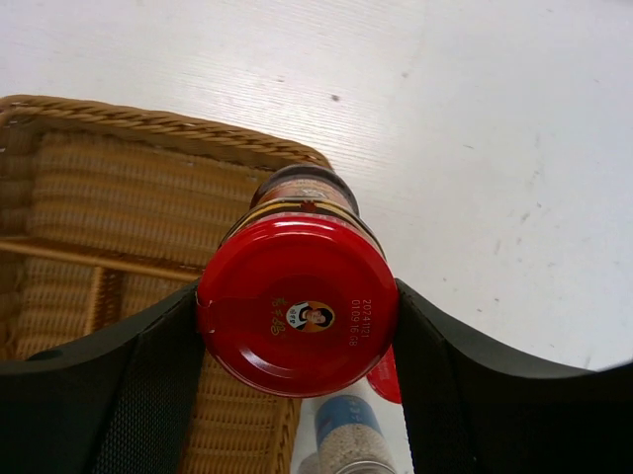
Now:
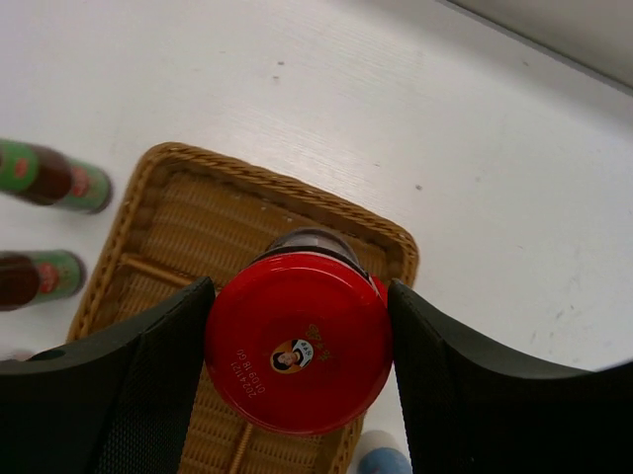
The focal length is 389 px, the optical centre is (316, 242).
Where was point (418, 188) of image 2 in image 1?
[335, 98]
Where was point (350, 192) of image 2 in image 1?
[255, 119]
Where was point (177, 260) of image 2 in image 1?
[74, 234]
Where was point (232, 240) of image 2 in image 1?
[130, 200]
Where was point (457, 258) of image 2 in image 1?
[395, 173]
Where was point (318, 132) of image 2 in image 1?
[204, 55]
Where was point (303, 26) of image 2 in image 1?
out of view
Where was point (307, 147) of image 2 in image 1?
[194, 75]
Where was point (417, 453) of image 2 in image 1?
on the gripper
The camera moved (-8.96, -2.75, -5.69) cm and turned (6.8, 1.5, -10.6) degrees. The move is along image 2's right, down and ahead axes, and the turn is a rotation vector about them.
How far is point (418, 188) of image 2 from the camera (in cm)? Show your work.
In image 1: (335, 98)
Lens distortion: small
Corrected for the turn = (335, 98) rotated by (-6.8, -1.5, 10.6) degrees = (345, 153)
Shift in x = 345 − 418 = -73 px
Pixels from centre = 345 − 316 = 29 px
Depth = (focal length × move right − pixels from centre × move ahead) / shift = (389 × (-8.96) − 29 × (-5.69)) / (-73) = (-3485.44 − (-165.01)) / (-73) = -3320.43 / (-73) = 45.5 cm
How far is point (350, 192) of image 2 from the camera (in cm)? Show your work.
In image 1: (255, 119)
Lens distortion: small
Corrected for the turn = (255, 119) rotated by (-6.8, -1.5, 10.6) degrees = (266, 158)
Shift in x = 266 − 350 = -84 px
Pixels from centre = 266 − 316 = -50 px
Depth = (focal length × move right − pixels from centre × move ahead) / shift = (389 × (-8.96) − (-50) × (-5.69)) / (-84) = (-3485.44 − 284.5) / (-84) = -3769.94 / (-84) = 44.9 cm
